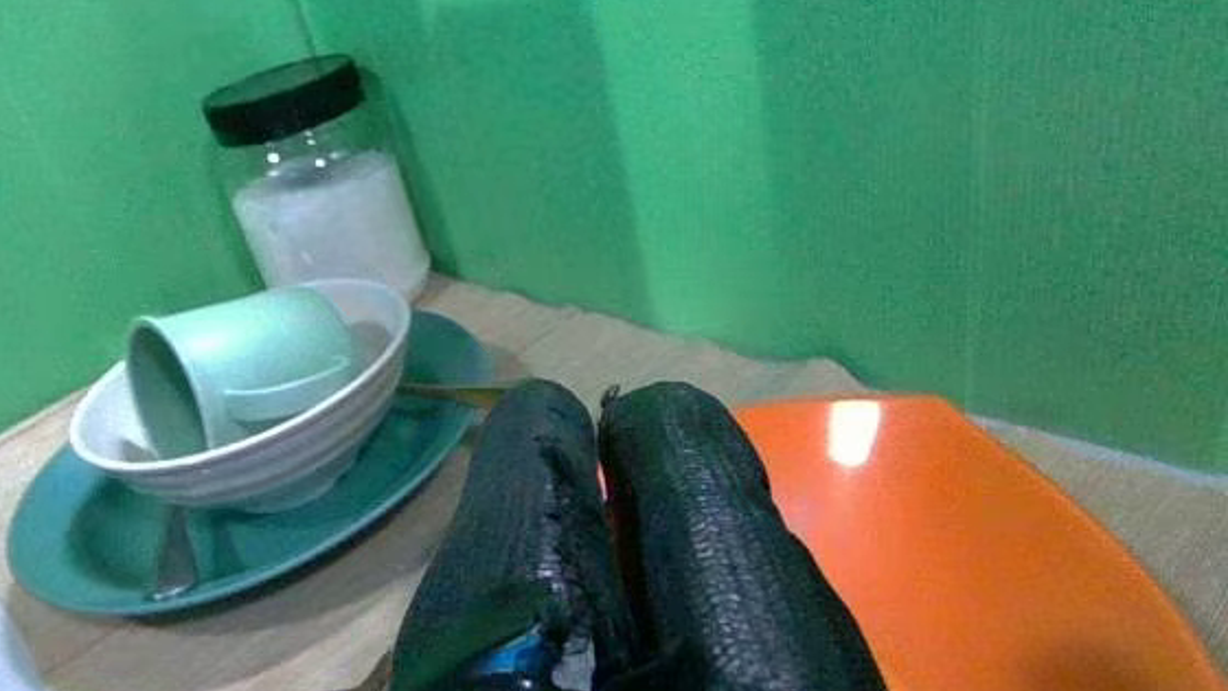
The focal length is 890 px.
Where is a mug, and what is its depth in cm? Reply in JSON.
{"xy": [222, 371], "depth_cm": 34.8}
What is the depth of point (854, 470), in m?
0.267
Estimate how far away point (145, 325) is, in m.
0.375
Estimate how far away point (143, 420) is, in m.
0.396
